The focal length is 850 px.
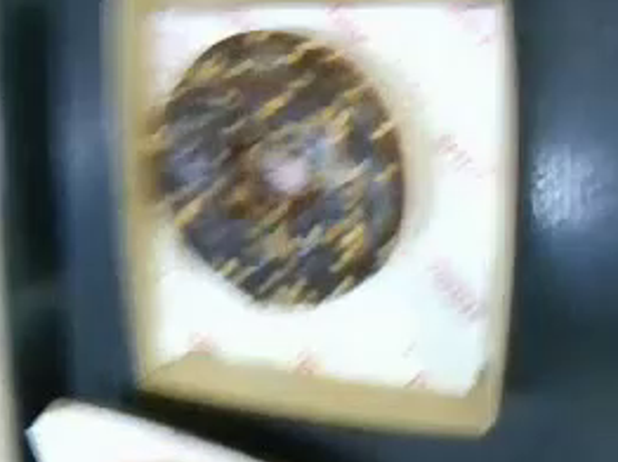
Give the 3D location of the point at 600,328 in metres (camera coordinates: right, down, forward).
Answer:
(0.098, 0.031, 0.275)

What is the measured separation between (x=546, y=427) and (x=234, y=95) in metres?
0.16

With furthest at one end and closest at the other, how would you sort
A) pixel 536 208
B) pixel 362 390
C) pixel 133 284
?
pixel 133 284
pixel 362 390
pixel 536 208

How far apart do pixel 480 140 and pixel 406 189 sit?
3.0 centimetres

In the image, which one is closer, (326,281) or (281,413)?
(326,281)

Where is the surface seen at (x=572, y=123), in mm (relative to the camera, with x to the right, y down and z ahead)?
(85, -36, 269)

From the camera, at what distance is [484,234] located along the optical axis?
0.28 m

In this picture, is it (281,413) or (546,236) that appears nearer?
(546,236)

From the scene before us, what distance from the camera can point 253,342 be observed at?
0.32 metres

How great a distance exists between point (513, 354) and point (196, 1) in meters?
0.17

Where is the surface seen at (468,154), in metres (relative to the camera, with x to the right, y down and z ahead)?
(0.052, -0.026, 0.276)

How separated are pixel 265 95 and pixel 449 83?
0.06 m

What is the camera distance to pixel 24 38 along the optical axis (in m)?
0.33

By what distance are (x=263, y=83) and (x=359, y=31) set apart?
0.04m

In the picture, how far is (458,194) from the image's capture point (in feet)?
0.92

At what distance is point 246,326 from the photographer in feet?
1.03

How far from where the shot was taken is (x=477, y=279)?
0.28m

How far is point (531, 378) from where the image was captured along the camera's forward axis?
0.942 ft

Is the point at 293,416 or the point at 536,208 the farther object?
the point at 293,416

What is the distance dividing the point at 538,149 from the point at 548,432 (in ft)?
0.32

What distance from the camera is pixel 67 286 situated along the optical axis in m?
0.36

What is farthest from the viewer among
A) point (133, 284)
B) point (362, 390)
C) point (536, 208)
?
point (133, 284)

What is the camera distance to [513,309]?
11.28 inches
